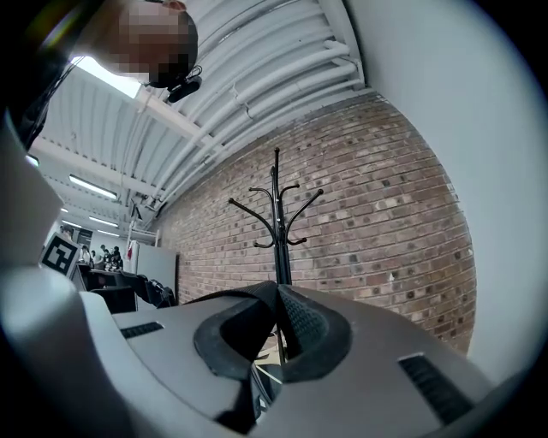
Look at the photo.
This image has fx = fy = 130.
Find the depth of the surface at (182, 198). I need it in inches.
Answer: 76.2 inches.
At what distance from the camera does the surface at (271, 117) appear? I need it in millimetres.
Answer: 1015 millimetres.
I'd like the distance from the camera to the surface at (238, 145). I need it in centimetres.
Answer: 136.3 centimetres.
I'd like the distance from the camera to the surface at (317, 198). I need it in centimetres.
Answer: 75.0 centimetres.
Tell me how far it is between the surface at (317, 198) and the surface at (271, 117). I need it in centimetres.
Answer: 91.9 centimetres.
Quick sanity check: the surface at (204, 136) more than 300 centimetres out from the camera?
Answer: No.
